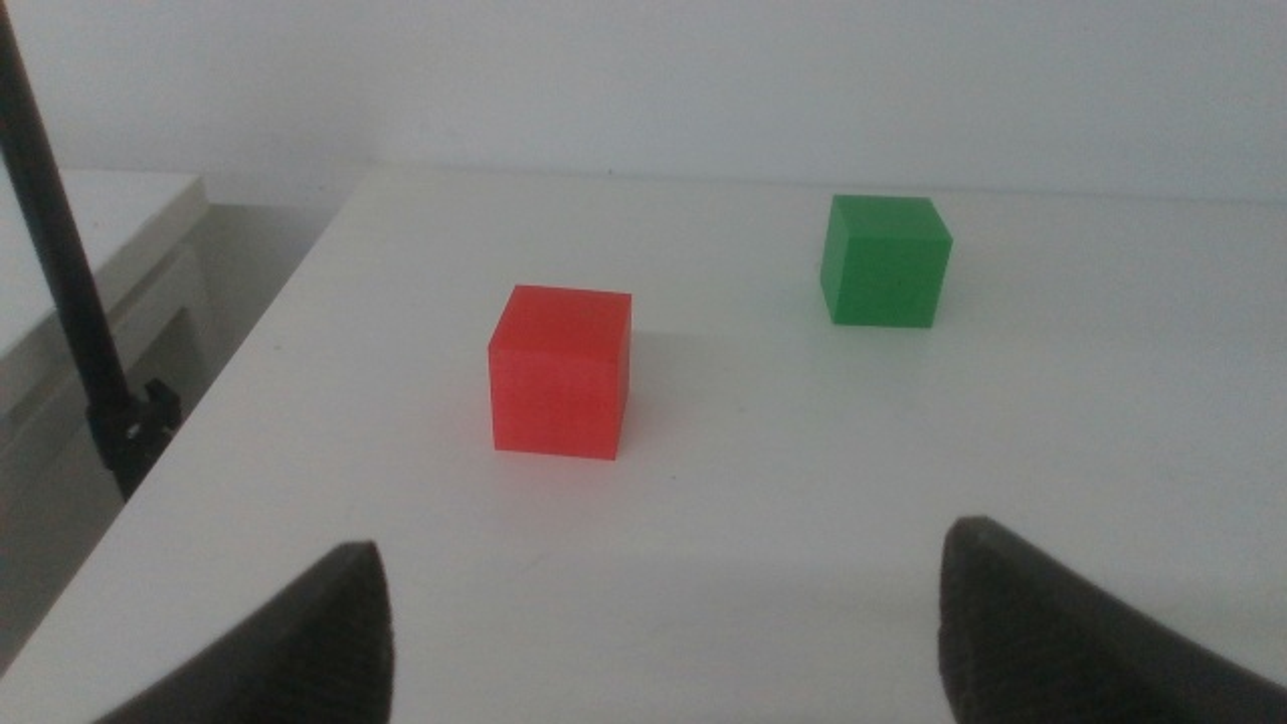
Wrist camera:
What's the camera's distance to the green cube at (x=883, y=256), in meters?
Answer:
Close to 0.454 m.
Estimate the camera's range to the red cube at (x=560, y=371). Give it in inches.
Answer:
The depth is 14.0 in.
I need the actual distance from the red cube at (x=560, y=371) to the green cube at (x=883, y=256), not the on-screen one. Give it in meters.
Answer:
It comes to 0.190 m.
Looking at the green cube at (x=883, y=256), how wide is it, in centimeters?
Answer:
I'd say 6.3 cm.
